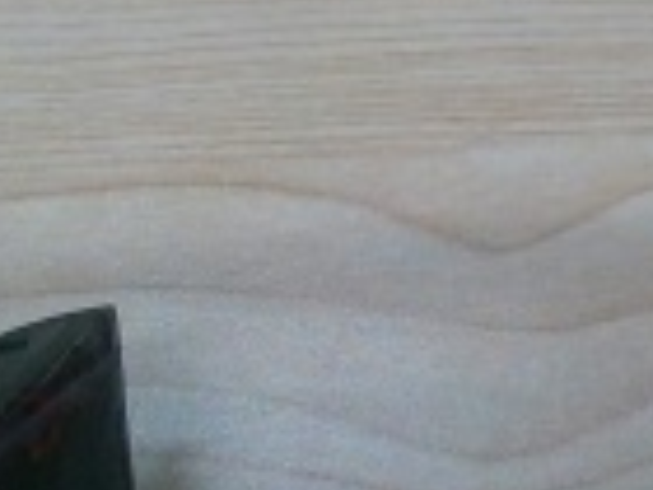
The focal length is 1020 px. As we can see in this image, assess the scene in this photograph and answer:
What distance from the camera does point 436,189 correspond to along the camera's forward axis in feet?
0.508

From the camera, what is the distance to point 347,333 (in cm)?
14.4

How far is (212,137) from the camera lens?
16.1cm

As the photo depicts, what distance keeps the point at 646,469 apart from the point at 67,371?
3.22 inches

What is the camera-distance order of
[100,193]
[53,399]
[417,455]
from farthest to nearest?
[100,193] → [417,455] → [53,399]

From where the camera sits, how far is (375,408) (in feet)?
0.456

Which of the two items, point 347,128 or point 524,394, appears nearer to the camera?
point 524,394

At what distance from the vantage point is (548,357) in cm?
14.1

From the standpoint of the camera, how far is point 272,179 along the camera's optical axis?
157 millimetres

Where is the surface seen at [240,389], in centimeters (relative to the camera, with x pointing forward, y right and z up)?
(14.1, -1.2, -2.0)

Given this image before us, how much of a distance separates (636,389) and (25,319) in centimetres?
8.7

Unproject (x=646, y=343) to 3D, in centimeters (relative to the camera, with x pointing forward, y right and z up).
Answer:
(14.1, 4.6, -1.4)

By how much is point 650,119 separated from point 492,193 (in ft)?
0.097

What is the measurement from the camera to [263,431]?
138mm

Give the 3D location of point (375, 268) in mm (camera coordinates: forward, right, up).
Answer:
(149, 8, -4)

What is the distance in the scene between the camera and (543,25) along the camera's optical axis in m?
0.169

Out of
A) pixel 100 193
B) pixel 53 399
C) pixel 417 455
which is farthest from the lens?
pixel 100 193

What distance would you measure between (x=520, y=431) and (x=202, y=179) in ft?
0.199

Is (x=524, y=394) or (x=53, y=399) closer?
(x=53, y=399)

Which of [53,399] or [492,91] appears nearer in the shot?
[53,399]

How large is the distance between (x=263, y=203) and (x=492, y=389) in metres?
0.044

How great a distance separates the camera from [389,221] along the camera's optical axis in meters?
0.152
